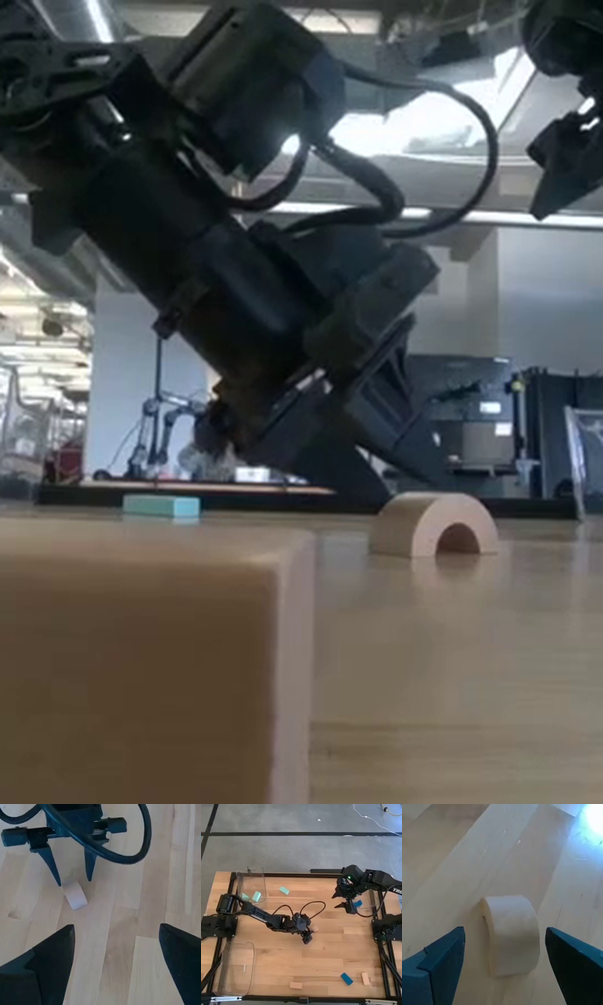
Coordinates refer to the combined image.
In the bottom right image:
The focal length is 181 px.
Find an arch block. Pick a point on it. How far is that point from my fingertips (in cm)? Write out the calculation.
Where the fingertips would meet: at (504, 938), depth ≈ 11.0 cm
Arch block: at (511, 934), depth ≈ 12.2 cm
Forward = object depth - fingertip depth = 12.2 - 11.0 = 1.2 cm
Right of the fingertips ≈ 0.6 cm
Down from the fingertips ≈ 0.0 cm
Total distance = √(forward² + right² + down²) = √(1.2² + 0.6² + 0.0²) = 1.3 cm
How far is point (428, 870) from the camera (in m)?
0.162
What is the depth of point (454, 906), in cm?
15.2
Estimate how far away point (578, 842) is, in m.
0.225
